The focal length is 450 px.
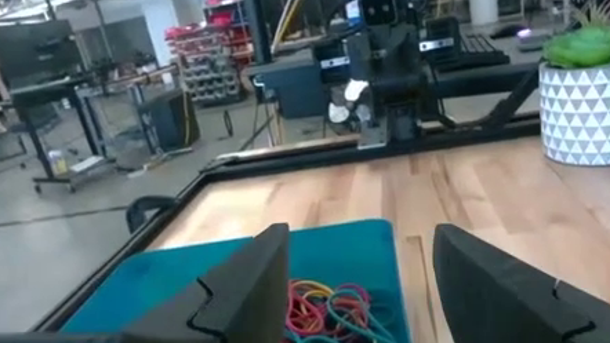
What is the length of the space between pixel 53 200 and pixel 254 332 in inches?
159.35

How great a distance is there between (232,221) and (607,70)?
20.95 inches

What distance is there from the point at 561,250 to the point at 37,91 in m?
4.194

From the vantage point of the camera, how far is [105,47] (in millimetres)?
4359

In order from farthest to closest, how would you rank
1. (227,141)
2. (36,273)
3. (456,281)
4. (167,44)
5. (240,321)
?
(167,44), (227,141), (36,273), (456,281), (240,321)

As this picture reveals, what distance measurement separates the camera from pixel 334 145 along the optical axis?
83.8cm

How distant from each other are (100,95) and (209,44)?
3.681ft

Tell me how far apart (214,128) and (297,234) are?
4051 millimetres

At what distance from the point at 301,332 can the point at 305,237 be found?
10.4cm

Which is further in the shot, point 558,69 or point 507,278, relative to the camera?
point 558,69

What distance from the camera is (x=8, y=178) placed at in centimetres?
451.7

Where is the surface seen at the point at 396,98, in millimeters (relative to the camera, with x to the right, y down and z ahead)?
(152, -120, 729)

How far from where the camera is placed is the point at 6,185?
4320mm

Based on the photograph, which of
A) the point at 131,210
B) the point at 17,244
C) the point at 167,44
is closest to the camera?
the point at 131,210

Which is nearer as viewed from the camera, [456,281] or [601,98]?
[456,281]

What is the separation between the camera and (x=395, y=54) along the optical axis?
66.9 centimetres

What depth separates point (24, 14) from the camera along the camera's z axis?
14.373ft

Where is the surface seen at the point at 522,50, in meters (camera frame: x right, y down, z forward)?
(0.527, -0.294, 1.052)

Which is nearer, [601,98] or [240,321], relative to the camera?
[240,321]

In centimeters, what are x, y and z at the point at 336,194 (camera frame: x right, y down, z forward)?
(4.7, 3.5, 66.4)

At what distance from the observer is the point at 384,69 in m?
0.685

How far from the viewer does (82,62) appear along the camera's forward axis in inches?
160.38

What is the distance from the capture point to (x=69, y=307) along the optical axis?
483 millimetres
